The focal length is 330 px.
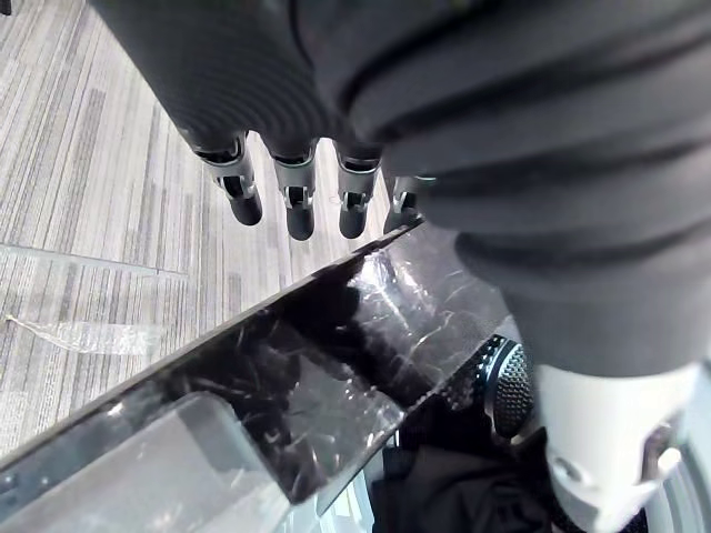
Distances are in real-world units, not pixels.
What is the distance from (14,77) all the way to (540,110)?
1002mm

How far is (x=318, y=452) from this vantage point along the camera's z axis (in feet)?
0.262

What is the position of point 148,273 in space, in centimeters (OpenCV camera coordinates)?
(-40.6, -0.6, 63.7)

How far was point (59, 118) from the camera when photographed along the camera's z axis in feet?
2.181

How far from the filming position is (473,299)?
0.138 metres

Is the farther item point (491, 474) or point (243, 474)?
point (491, 474)

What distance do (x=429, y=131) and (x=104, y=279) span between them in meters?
0.709

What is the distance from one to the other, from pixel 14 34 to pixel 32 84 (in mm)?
144

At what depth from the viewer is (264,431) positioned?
0.250 ft

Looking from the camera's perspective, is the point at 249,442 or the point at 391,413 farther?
the point at 391,413

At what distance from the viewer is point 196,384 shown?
0.075 metres

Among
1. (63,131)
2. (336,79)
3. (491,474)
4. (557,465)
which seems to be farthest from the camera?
(63,131)

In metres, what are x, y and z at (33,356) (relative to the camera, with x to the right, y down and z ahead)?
(-0.488, 0.119, 0.496)

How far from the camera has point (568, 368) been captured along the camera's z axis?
7.1 cm

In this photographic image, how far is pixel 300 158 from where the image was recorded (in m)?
0.150

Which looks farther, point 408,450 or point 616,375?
point 408,450

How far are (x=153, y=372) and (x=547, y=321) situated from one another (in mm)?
88

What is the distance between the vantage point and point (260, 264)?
0.783 meters

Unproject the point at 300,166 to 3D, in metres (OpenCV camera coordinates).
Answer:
(-0.029, -0.052, 0.156)

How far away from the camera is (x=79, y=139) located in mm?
671

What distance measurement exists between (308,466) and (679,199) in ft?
0.285

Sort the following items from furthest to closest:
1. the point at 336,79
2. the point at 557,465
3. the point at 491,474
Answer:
the point at 491,474 > the point at 557,465 > the point at 336,79

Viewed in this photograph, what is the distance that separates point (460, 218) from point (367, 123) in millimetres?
27
